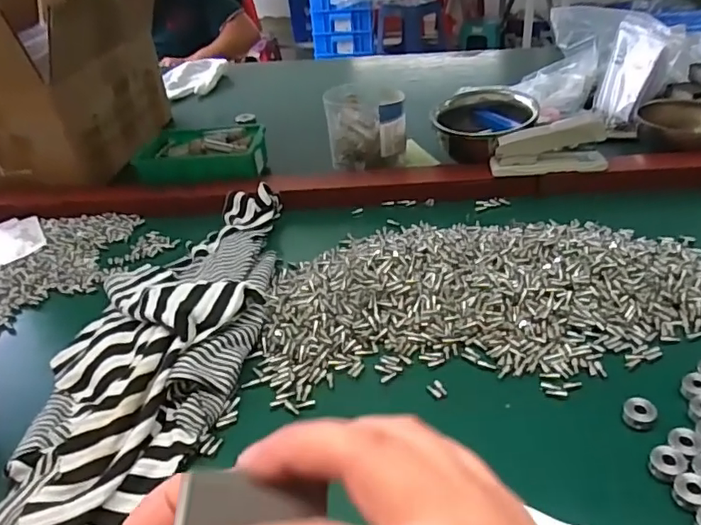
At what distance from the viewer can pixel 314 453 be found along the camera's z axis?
0.184 metres

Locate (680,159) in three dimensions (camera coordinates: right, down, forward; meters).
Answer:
(0.399, -0.125, 0.649)

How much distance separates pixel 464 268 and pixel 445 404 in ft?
0.446

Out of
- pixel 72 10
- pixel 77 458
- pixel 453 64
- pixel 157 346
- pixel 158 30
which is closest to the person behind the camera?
pixel 77 458

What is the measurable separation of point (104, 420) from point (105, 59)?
51.5cm

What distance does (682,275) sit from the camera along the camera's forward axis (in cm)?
44.8

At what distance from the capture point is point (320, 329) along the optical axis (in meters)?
0.440

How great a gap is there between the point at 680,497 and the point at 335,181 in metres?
0.468

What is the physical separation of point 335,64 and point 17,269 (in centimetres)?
77.2

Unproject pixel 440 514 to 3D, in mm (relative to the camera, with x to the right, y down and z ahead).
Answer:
(27, 75, 165)

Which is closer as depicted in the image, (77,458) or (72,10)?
(77,458)

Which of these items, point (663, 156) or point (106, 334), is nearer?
point (106, 334)

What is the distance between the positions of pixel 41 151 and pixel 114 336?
0.348 m

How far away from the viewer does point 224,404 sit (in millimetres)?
396

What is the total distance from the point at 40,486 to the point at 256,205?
332 mm

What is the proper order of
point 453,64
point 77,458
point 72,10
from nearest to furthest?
1. point 77,458
2. point 72,10
3. point 453,64

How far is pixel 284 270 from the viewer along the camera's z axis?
0.531 metres

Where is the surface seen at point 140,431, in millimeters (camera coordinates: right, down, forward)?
(-133, 108, 362)

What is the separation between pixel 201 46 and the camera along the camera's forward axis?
181.9cm

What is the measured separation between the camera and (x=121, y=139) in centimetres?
75.9

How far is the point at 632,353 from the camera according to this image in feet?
1.308

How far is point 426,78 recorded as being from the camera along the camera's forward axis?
1063 mm

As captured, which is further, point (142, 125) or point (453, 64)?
point (453, 64)
